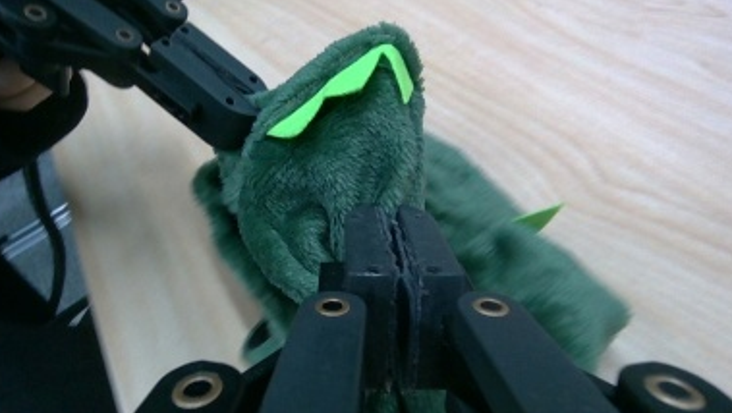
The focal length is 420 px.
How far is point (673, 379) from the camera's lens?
0.189 ft

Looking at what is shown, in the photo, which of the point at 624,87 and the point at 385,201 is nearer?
the point at 385,201

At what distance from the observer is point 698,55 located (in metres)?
0.258

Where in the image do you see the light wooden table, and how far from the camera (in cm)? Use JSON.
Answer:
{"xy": [615, 97], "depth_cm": 24.9}

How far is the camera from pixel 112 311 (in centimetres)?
22.0

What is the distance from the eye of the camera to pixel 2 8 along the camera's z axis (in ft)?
0.393

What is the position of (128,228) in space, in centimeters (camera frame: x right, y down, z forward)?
(-14.9, 1.4, 25.7)

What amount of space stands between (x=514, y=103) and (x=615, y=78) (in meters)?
0.061

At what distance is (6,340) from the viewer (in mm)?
216

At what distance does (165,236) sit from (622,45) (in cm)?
31.2

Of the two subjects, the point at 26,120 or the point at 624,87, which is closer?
the point at 26,120

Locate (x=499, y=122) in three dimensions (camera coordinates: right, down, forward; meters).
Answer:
(0.079, -0.050, 0.253)

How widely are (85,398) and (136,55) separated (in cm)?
16.4

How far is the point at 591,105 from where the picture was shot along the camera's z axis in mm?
249

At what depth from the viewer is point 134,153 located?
0.304m

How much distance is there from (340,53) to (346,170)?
3.7 cm

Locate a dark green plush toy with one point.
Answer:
[346,199]

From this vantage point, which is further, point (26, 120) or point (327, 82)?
point (26, 120)

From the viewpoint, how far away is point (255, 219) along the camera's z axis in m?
0.146
